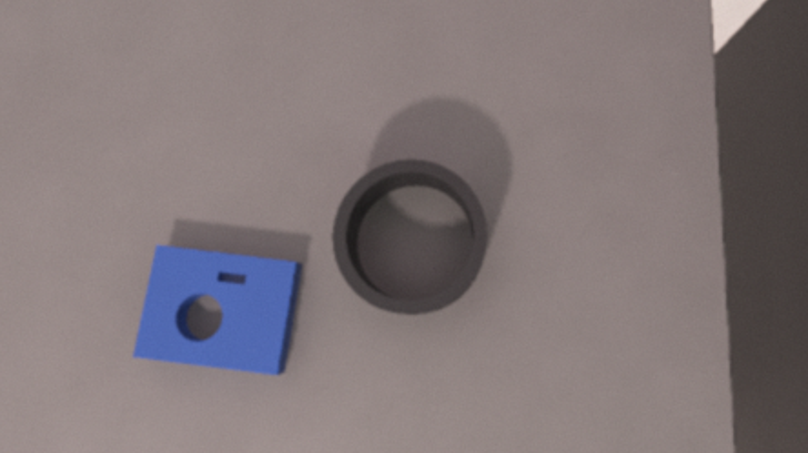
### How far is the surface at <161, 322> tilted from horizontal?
Around 0 degrees.

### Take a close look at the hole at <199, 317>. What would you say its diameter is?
Around 2.9 centimeters.

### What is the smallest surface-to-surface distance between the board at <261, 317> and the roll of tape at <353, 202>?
Around 2.9 centimeters.

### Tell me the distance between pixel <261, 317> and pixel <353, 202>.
Around 9.4 centimeters.

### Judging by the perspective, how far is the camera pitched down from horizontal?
Around 82 degrees.

